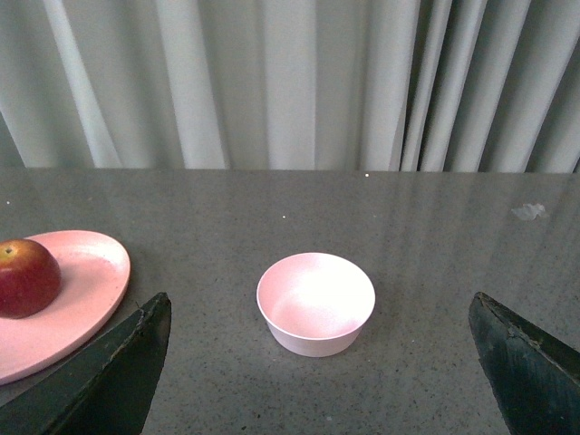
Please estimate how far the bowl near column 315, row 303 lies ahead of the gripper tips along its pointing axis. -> That'd be 24.3 cm.
